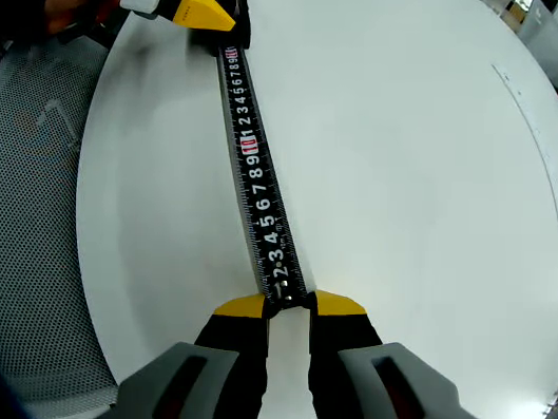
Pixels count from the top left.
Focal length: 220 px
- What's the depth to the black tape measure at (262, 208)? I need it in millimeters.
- 120 mm.
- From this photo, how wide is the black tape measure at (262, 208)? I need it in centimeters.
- About 2.4 cm across.
